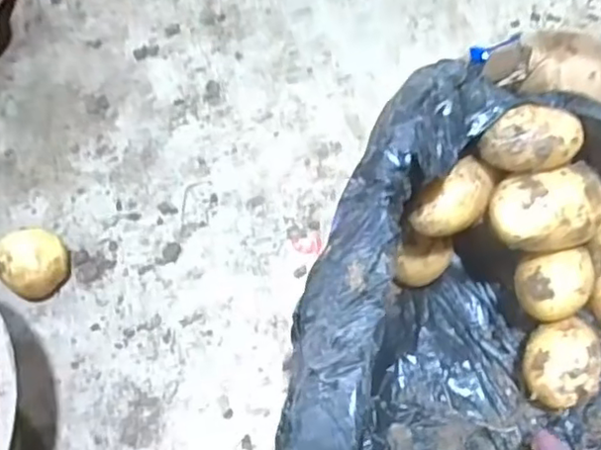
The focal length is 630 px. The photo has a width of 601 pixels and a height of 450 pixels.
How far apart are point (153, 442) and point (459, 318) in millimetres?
315

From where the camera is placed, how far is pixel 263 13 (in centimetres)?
85.2

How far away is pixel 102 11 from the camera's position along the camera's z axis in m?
0.893

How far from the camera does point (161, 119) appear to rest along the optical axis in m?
0.799

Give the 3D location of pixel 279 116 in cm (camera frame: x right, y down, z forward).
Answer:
(-2.4, -13.2, 77.4)

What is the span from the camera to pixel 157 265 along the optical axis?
71.2 centimetres

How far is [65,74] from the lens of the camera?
33.42 inches

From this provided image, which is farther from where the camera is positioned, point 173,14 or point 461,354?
point 173,14

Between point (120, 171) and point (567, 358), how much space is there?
53.2 centimetres

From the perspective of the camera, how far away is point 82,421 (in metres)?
0.649

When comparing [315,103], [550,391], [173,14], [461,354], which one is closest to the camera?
[550,391]

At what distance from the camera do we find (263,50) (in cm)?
82.1

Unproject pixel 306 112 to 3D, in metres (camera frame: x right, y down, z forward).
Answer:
(0.008, -0.137, 0.769)

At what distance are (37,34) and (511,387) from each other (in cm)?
74.2

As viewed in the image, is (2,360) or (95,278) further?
(95,278)

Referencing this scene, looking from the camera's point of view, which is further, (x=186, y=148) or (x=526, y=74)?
(x=186, y=148)

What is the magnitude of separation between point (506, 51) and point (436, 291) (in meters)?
0.240

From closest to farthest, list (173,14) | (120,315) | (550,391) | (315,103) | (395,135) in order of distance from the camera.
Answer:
1. (395,135)
2. (550,391)
3. (120,315)
4. (315,103)
5. (173,14)

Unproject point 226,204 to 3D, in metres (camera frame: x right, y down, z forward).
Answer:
(-0.082, -0.024, 0.733)

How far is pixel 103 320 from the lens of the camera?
27.29 inches

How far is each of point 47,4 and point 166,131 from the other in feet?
0.947

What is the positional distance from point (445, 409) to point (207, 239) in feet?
1.027

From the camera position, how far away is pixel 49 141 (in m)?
0.808
